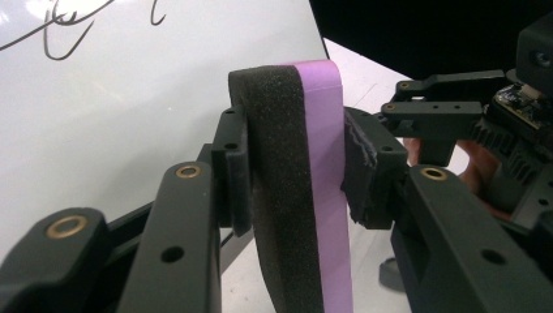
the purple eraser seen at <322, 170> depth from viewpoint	10 centimeters
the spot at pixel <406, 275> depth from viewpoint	8 centimeters
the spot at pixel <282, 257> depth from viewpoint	11 centimeters
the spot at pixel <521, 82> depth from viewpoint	15 centimeters
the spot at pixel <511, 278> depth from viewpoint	5 centimeters
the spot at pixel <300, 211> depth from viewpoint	11 centimeters
